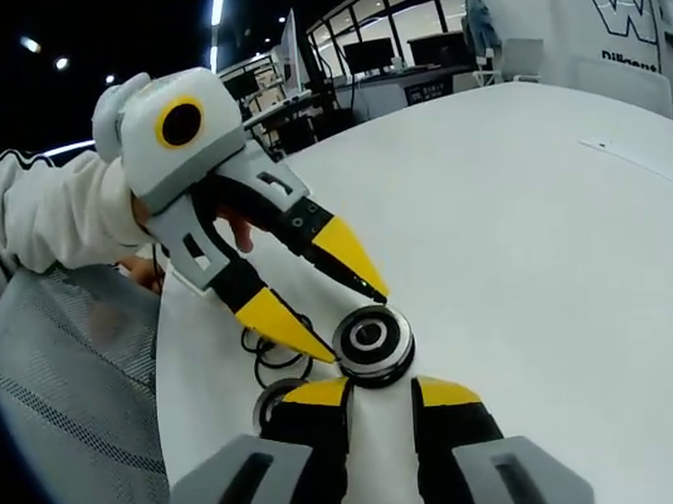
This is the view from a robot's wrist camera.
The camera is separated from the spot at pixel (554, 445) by 6 cm.
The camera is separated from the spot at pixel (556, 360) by 9 cm.
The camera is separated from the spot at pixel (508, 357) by 10 cm.
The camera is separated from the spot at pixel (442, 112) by 47 cm.
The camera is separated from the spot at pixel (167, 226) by 13 cm.
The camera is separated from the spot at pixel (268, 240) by 28 cm.
